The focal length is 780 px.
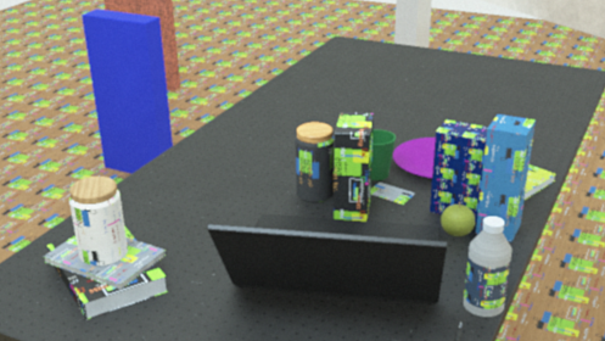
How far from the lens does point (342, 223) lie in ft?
4.843

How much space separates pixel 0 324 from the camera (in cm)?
123.1

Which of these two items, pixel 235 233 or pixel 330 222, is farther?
pixel 330 222

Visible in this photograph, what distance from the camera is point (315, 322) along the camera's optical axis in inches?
48.36

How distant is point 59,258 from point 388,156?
2.283 ft

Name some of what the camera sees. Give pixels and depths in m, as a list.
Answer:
- bottle (487, 269): 1.197 m
- box (505, 172): 1.380 m
- card (391, 193): 1.604 m

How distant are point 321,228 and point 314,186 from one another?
118 mm

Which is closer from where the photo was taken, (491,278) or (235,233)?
(235,233)

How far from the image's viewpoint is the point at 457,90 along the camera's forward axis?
6.929 ft

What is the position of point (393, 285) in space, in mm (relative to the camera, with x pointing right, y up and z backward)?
(144, -181, -1225)

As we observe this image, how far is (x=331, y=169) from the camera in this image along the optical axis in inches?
61.22

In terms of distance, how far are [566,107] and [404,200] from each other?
26.02 inches

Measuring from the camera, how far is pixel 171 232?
1.479 meters

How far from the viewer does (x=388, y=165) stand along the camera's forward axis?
164.8 centimetres

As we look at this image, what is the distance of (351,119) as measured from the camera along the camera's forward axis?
1482 millimetres

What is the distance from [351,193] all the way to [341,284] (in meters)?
0.273

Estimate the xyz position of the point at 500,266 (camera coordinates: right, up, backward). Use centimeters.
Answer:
(30.4, -14.6, -119.5)

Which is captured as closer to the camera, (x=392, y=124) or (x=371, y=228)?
(x=371, y=228)
